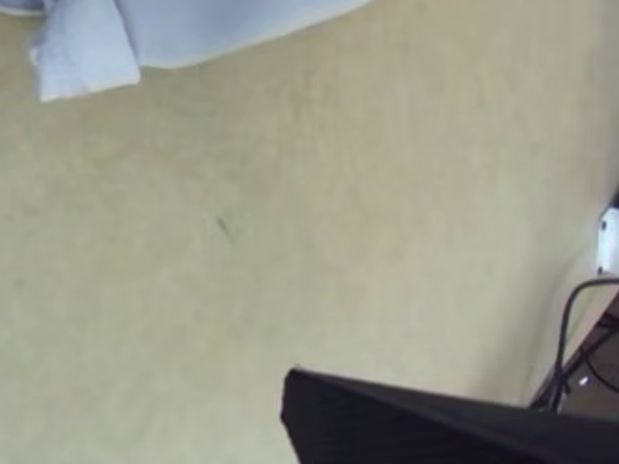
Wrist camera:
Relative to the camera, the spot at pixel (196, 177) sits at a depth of 20.5 cm.
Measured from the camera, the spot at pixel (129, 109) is 18.2 cm away.
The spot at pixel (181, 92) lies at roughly 19.4 cm from the camera.
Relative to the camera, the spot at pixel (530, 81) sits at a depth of 35.4 cm.
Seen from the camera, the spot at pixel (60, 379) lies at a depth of 18.6 cm.
